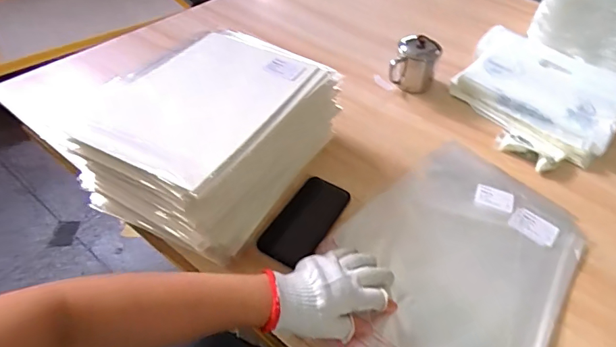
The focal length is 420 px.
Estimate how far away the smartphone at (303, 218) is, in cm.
63.0
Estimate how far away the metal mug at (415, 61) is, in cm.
87.9
